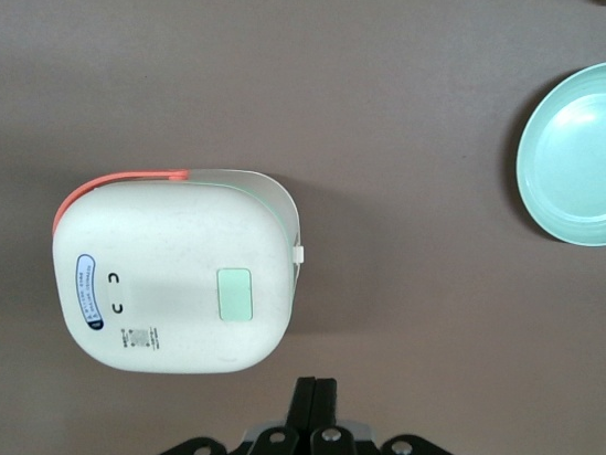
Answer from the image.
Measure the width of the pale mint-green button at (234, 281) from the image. 2.4 cm
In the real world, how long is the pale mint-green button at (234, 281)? 4.2 cm
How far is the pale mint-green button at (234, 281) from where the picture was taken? 32.4 cm
